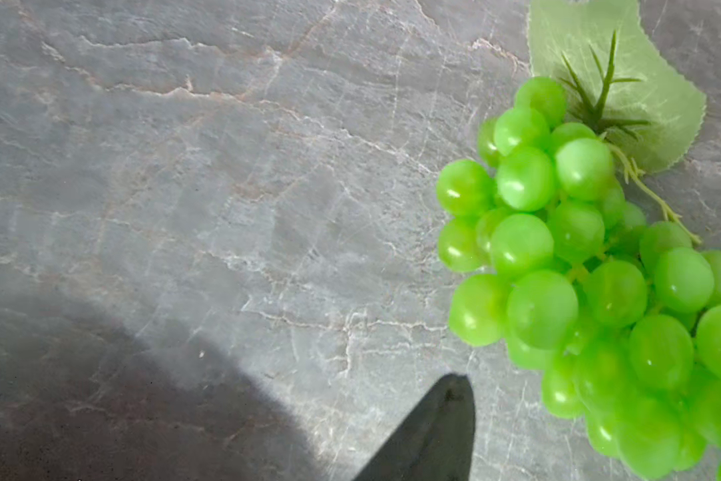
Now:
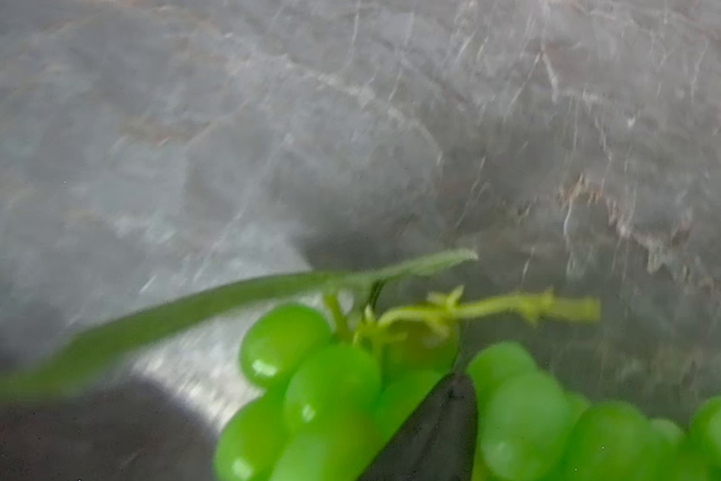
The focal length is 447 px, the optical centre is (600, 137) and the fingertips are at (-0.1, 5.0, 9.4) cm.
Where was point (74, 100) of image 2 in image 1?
[202, 171]
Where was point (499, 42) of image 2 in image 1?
[499, 109]
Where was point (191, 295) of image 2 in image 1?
[276, 311]
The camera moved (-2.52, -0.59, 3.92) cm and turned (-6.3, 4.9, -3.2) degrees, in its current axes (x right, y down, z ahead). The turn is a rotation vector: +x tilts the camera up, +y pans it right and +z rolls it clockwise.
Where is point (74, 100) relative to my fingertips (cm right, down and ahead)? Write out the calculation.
In image 1: (202, 171)
Lens distortion: small
Corrected for the turn = (202, 171) rotated by (6.3, -4.9, 3.2) degrees = (127, 97)
Parallax in x = 127 - 74 = 53 px
Pixels from centre = 127 - 600 = -473 px
Depth = (focal length * move right - pixels from centre * move ahead) / parallax = (447 * (-2.52) - (-473) * 3.92) / 53 = (-1126.44 - (-1854.16)) / 53 = 727.72 / 53 = 13.7 cm
Right of the camera = (x - centre x) * depth / focal length = (74 - 600) * 13.7 / 447 = -16.1 cm
Down from the camera = (y - centre y) * depth / focal length = (100 - 137) * 13.7 / 447 = -1.1 cm
From the fingertips = (right, down, depth) - fingertips = (-16.1, -1.1, 13.7) - (-0.1, 5.0, 9.4) = (-16.0, -6.1, 4.3) cm
Is that point where the fingertips would close? no
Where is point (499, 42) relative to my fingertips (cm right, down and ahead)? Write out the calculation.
In image 1: (499, 109)
Lens distortion: small
Corrected for the turn = (499, 109) rotated by (6.3, -4.9, 3.2) degrees = (459, 51)
Parallax in x = 459 - 499 = -40 px
Pixels from centre = 459 - 600 = -141 px
Depth = (focal length * move right - pixels from centre * move ahead) / parallax = (447 * (-2.52) - (-141) * 3.92) / (-40) = (-1126.44 - (-552.72)) / (-40) = -573.72 / (-40) = 14.3 cm
Right of the camera ~ -3.2 cm
Down from the camera ~ -2.9 cm
From the fingertips = (right, down, depth) - fingertips = (-3.2, -2.9, 14.3) - (-0.1, 5.0, 9.4) = (-3.1, -7.9, 4.9) cm
Is that point where the fingertips would close? no
